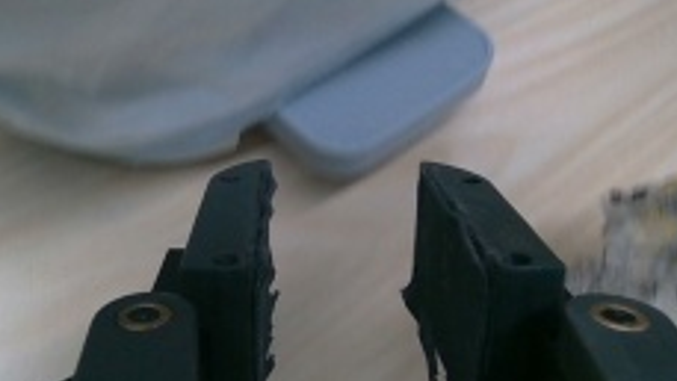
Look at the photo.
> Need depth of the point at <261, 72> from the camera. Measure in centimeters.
15.2
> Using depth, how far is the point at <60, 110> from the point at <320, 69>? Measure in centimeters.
6.7
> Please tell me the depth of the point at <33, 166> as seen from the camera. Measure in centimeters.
18.1
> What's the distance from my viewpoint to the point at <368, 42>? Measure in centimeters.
17.4
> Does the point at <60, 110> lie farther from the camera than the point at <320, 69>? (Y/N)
N
